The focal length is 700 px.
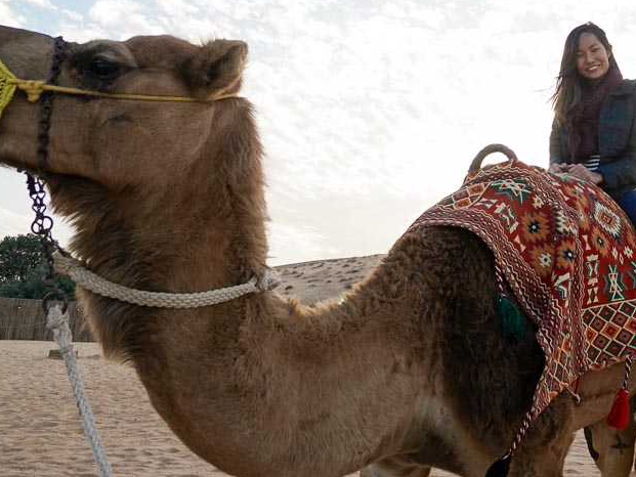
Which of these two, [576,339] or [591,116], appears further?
[591,116]

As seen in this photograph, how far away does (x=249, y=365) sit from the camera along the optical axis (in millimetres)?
2027

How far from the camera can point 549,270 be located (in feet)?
8.84

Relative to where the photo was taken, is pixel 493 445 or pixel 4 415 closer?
pixel 493 445

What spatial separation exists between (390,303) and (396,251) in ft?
1.21

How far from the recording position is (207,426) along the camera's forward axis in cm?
196

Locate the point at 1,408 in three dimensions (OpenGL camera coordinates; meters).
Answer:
(-5.93, -3.20, -13.44)

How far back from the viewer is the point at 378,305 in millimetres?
2473

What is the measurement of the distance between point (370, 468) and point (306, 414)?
3.28 ft

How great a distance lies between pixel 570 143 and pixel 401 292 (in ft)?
6.38

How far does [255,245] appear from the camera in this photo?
2.20 m

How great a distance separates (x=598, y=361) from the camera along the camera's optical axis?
282 cm

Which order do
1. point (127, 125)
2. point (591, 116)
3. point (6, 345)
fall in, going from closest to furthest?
point (127, 125) → point (591, 116) → point (6, 345)

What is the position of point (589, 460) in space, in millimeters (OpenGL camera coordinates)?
(3819, -3118, -9727)

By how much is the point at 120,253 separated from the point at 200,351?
363mm

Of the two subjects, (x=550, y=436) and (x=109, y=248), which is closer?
(x=109, y=248)

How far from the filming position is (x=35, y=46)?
79.8 inches

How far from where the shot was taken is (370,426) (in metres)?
2.22

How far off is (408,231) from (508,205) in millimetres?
428

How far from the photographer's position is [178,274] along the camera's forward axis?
2.01 meters

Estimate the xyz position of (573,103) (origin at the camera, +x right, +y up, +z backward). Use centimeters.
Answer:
(145, 76, -392)

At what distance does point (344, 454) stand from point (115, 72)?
133 cm

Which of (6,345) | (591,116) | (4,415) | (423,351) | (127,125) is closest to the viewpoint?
(127,125)
